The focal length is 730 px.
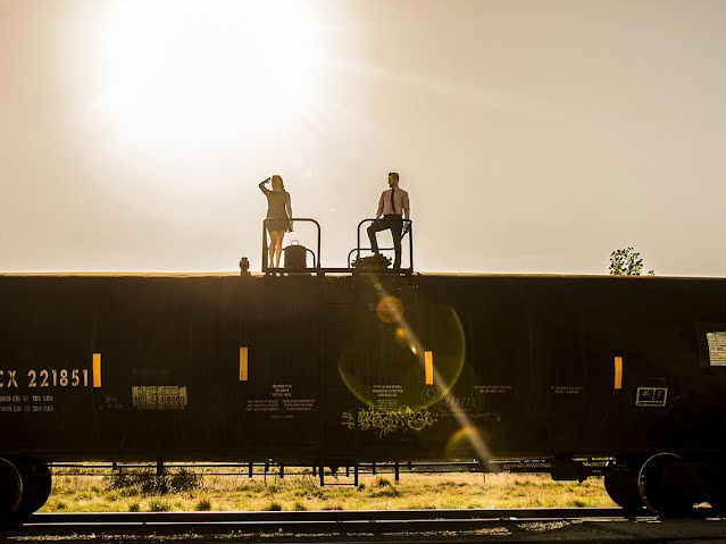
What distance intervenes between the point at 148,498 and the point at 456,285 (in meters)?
11.2

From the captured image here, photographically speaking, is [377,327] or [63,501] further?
[63,501]

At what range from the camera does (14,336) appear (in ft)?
35.4

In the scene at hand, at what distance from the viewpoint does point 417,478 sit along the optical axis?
2418 cm

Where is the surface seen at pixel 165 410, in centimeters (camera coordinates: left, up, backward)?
(295, -207, -1078)

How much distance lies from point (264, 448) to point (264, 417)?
47cm

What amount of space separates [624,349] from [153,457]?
746 cm

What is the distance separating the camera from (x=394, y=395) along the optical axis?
36.1 ft

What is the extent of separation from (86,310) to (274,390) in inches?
123

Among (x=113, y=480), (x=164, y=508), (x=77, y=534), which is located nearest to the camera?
(x=77, y=534)

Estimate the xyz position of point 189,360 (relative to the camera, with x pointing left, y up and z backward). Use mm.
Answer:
(2608, -1332, -10834)

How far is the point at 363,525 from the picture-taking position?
1110 cm

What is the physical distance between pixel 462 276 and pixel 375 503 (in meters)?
7.85

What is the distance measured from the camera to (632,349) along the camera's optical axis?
11.7 metres

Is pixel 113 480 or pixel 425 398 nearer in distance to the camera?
pixel 425 398

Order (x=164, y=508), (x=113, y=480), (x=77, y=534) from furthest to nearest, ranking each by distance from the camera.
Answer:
1. (x=113, y=480)
2. (x=164, y=508)
3. (x=77, y=534)

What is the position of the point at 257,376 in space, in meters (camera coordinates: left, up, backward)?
(1.58, -1.56, -10.87)

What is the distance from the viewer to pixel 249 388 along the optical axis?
35.6 feet

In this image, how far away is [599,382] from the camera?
37.9ft

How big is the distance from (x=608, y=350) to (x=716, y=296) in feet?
7.56

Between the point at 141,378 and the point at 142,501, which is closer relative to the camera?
the point at 141,378

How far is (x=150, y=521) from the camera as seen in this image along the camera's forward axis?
38.6ft

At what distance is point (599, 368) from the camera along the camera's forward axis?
11578 millimetres
